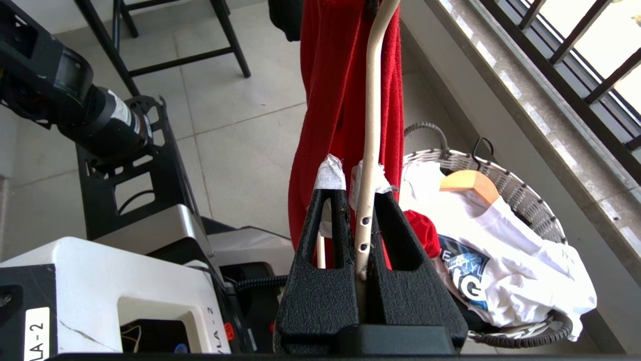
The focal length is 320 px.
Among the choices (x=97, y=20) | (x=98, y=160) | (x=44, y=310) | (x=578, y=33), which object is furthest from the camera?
(x=97, y=20)

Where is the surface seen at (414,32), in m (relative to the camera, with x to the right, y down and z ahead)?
(0.333, -0.534, 1.161)

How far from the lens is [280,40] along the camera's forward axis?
52.69 inches

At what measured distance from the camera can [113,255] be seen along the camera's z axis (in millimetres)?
262

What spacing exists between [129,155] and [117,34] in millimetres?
840

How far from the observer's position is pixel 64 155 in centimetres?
110.4

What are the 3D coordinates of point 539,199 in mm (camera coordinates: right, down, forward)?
(416, 36, 615)

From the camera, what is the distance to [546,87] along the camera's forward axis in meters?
0.795

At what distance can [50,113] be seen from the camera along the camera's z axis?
0.394 meters

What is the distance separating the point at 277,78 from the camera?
1.241 metres

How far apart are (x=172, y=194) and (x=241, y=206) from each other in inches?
21.15

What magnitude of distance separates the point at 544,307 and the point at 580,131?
0.467m

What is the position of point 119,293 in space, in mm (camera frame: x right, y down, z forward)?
(-158, 88, 250)

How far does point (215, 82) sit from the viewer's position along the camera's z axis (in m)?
1.247

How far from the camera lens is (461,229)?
59.4cm

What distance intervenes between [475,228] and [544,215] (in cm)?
13.6

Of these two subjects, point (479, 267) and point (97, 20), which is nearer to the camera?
point (479, 267)

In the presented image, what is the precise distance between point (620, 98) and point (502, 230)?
0.441 meters

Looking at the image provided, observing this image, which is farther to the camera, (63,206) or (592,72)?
(63,206)

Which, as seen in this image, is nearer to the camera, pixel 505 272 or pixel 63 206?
pixel 505 272

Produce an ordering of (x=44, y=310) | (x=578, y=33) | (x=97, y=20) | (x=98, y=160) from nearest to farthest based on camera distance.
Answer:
1. (x=44, y=310)
2. (x=98, y=160)
3. (x=578, y=33)
4. (x=97, y=20)

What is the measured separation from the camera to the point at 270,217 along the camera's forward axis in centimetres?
98.1

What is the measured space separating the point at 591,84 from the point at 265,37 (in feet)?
3.670
